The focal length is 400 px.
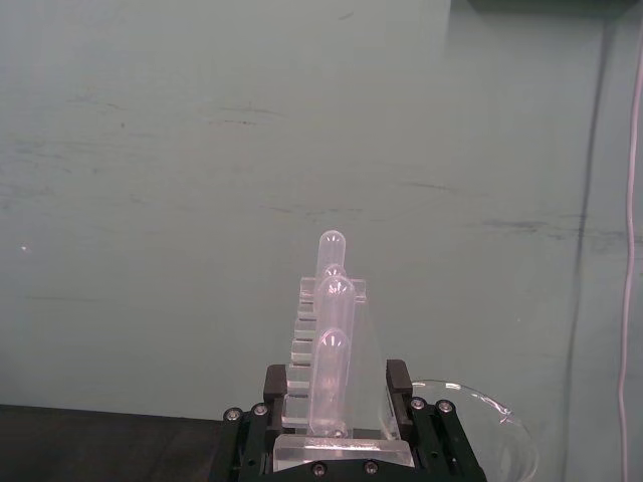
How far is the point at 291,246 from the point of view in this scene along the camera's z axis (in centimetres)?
62.6

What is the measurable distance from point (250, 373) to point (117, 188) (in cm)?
38.5

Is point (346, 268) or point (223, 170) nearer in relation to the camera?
point (223, 170)

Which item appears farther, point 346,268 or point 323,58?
point 346,268

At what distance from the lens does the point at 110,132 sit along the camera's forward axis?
57.5cm

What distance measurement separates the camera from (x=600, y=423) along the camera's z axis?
0.745 meters

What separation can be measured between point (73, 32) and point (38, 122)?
0.456ft

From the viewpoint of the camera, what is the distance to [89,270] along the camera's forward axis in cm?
64.7

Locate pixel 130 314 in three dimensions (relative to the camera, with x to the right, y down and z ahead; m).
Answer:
(-0.325, 0.124, 0.674)

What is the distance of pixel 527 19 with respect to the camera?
53.5 centimetres

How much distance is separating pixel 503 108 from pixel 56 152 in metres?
0.661

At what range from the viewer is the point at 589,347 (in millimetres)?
691

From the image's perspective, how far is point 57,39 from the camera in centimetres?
53.8

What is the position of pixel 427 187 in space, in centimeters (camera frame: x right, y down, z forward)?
(16.1, -8.2, 59.3)

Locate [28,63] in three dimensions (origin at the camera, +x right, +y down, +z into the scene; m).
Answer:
(-0.407, -0.250, 0.548)

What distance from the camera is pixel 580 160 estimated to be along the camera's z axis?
0.588 metres

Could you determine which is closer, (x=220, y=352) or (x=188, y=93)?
(x=188, y=93)

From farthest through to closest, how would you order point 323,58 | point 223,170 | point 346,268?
1. point 346,268
2. point 223,170
3. point 323,58

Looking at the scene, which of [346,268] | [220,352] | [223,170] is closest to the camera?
[223,170]

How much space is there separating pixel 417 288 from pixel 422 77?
321 mm

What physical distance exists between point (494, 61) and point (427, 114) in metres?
0.115

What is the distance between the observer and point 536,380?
0.711m

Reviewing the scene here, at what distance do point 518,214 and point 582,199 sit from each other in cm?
10.0
